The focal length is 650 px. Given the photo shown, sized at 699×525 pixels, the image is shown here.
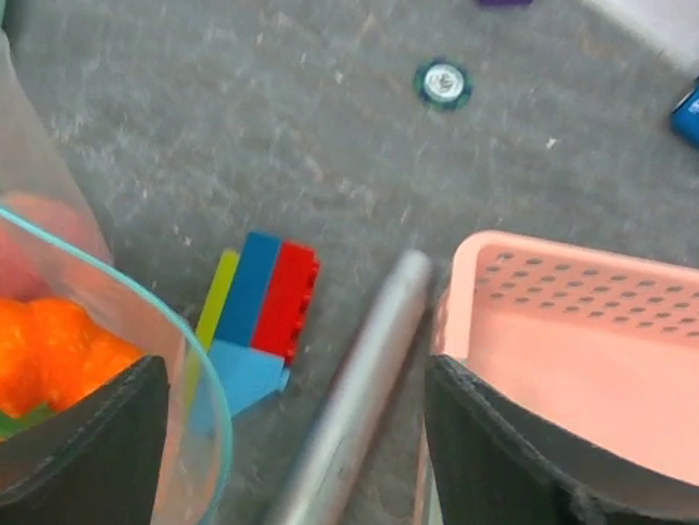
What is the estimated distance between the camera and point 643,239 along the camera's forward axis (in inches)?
16.95

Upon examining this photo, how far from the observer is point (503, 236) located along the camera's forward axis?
31.3cm

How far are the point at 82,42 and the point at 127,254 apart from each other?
0.500 feet

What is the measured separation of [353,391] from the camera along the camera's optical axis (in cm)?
33.2

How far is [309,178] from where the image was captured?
1.325 feet

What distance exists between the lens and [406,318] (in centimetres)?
35.4

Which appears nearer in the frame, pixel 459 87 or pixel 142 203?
pixel 142 203

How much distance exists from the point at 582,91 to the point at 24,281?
391 millimetres

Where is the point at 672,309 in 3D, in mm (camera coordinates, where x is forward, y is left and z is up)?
(356, -172, -26)

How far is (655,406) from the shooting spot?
0.384m

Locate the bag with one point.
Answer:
(3,121)

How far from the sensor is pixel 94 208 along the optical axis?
1.219ft

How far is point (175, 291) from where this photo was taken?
362 mm

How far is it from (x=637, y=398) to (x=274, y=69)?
0.303 meters

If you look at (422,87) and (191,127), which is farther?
(422,87)

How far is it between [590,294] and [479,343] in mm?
67

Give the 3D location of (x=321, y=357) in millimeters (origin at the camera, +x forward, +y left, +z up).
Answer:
(363, 16, -54)

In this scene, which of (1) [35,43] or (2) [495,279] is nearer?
(2) [495,279]
